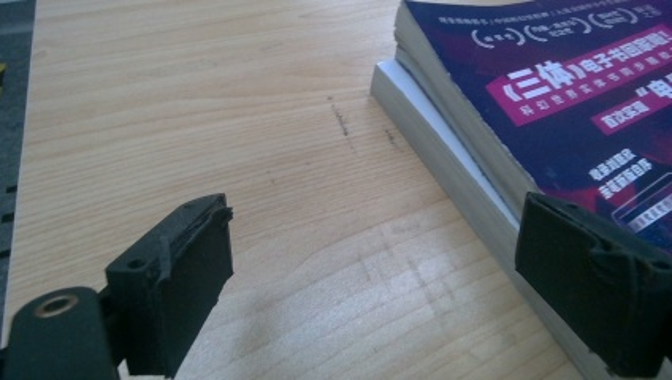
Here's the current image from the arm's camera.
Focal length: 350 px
How far does the point at (452, 116) lie from the point of view of this shot? I need it in centimetres.
15.0
Say whether the point at (149, 353) sits closer to the lens than the point at (213, 108) does. Answer yes or no.
Yes.
I want to know how far the point at (162, 84) is from the camera. I need it in centimetres.
19.1
How far does the camera sit from the point at (97, 296)? I need it in centimetres.
6.1
